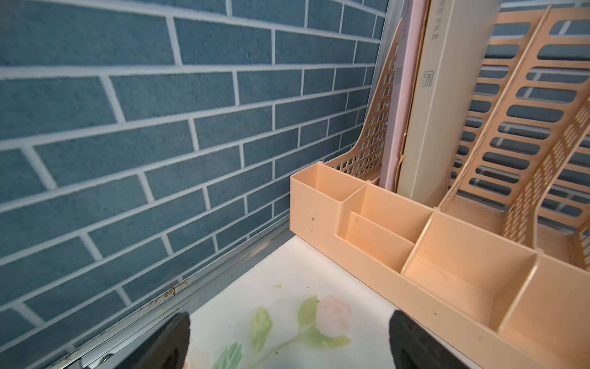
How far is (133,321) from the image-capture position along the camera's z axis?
0.237 metres

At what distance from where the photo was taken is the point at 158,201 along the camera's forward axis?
24.2 cm

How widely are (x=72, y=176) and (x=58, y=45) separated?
94 millimetres

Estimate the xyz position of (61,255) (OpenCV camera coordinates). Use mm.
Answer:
(-217, 55, 196)

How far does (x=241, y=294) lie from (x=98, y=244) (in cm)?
15.8

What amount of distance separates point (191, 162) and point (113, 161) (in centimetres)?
7.5

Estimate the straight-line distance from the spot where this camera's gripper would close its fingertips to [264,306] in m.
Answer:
0.158

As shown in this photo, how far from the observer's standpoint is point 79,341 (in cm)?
23.7

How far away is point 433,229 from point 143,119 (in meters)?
0.312

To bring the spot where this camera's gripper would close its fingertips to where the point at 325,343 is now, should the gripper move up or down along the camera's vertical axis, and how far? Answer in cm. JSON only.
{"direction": "down", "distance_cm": 8.9}

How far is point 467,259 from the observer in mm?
207

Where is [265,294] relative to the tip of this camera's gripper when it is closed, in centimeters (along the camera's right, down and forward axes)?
(-2.9, 6.3, 15.0)

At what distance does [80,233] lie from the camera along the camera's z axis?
7.85 inches

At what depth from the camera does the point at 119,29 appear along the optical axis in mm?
163

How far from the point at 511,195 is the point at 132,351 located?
556 millimetres

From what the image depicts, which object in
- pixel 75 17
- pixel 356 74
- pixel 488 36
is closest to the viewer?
pixel 75 17

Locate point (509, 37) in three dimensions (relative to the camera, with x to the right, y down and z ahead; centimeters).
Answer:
(32.7, -21.7, 30.9)

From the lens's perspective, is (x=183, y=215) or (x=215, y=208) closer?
(x=183, y=215)

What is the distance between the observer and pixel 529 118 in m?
0.319

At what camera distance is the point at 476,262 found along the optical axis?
201 millimetres

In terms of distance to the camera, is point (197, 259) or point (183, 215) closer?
point (183, 215)

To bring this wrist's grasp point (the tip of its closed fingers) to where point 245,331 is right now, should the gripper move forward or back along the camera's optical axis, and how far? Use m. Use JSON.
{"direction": "forward", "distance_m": 0.117}

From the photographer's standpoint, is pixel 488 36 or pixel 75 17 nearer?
pixel 75 17

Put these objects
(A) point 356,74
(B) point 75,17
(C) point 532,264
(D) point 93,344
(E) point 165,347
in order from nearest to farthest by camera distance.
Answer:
(E) point 165,347
(B) point 75,17
(C) point 532,264
(D) point 93,344
(A) point 356,74

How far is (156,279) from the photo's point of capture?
278 mm

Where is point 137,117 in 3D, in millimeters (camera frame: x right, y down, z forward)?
(-145, -67, 196)

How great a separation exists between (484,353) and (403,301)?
65 millimetres
